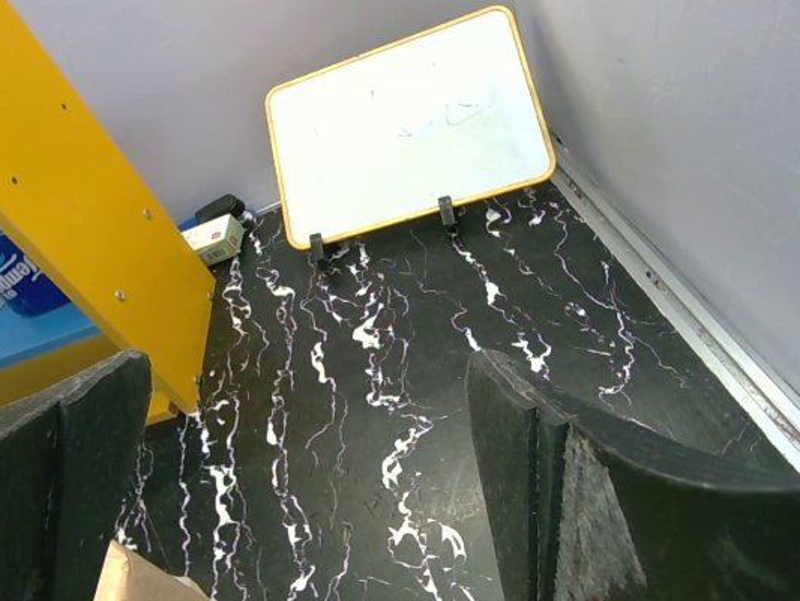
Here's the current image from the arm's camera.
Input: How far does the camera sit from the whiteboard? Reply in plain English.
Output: The distance between the lens and the whiteboard is 65 cm.
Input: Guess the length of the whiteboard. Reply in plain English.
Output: The longest measurement of the whiteboard is around 30 cm.
